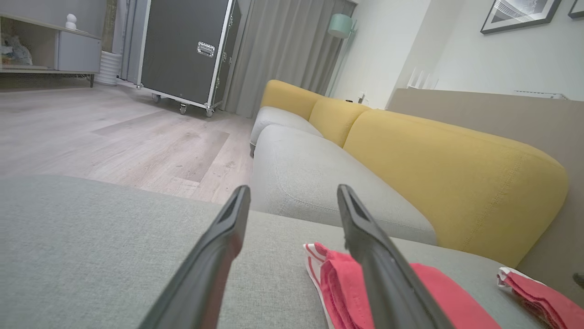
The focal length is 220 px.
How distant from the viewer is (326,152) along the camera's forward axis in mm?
1101

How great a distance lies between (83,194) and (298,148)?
776mm

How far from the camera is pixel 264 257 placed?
0.904 ft

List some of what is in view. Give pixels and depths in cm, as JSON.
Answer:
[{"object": "wooden floor", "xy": [113, 137], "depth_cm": 131.2}, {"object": "black wheeled case", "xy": [187, 50], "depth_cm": 212.5}]

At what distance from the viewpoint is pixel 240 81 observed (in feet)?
10.801

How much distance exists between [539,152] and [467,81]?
1092mm

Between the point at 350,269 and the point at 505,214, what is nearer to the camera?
the point at 350,269

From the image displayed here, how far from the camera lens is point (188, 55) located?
2143 mm

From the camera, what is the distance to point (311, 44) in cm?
325.9

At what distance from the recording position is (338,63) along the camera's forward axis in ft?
10.807

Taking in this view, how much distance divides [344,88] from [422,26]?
121.0cm

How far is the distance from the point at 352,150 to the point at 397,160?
19.56 inches

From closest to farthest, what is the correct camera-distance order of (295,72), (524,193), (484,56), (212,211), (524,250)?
(212,211), (524,193), (524,250), (484,56), (295,72)

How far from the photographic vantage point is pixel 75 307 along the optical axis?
15.8 cm

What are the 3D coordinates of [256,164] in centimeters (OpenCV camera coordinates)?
(-17.6, -4.9, 111.0)

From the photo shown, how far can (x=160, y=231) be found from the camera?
0.870 feet

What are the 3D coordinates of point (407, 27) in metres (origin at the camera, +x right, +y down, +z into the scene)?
(0.952, -1.207, 1.784)

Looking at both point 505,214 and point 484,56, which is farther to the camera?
point 484,56
